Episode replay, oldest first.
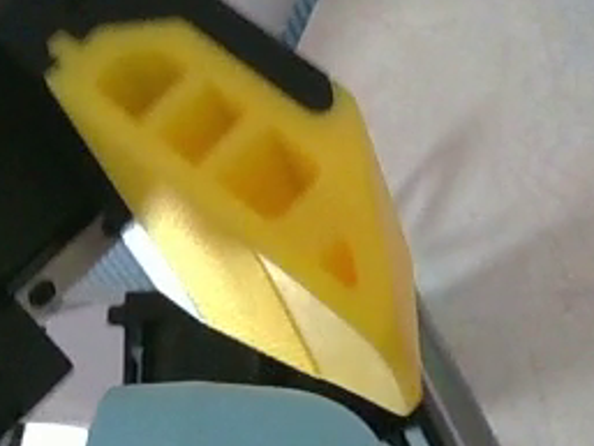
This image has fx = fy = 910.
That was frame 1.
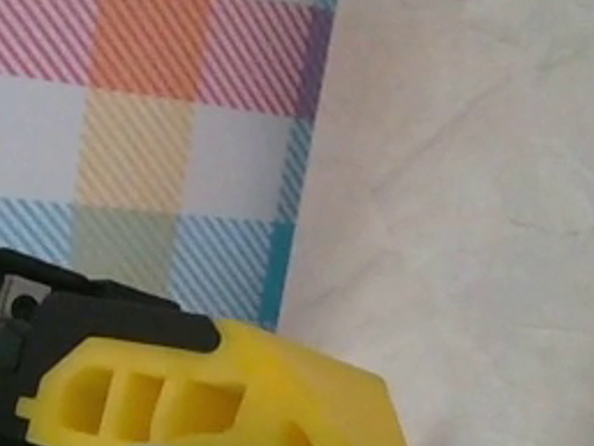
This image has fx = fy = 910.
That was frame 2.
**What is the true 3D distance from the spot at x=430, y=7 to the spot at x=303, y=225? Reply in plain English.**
Around 19.1 centimeters, point to point.

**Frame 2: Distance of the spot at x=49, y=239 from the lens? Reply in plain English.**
The camera is 67.6 centimeters from the spot at x=49, y=239.

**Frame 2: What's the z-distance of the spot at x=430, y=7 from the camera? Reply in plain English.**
Its depth is about 59.3 centimeters.

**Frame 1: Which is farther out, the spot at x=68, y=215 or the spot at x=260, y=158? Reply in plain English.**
Looks like the spot at x=68, y=215.

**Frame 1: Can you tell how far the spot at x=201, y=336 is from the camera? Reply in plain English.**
It's 43.9 centimeters away.

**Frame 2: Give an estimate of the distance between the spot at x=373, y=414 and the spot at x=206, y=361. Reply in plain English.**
Looks like 2.6 centimeters.

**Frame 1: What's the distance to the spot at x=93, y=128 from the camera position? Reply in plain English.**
Looks like 11.7 centimeters.

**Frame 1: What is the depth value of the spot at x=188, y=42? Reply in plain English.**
Depth: 12.6 centimeters.

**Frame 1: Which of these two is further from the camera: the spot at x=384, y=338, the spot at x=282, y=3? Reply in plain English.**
The spot at x=282, y=3 is the farther one.

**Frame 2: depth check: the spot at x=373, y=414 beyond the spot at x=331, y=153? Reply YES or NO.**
NO

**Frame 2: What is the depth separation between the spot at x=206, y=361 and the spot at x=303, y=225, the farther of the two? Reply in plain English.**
About 57.0 centimeters further away.

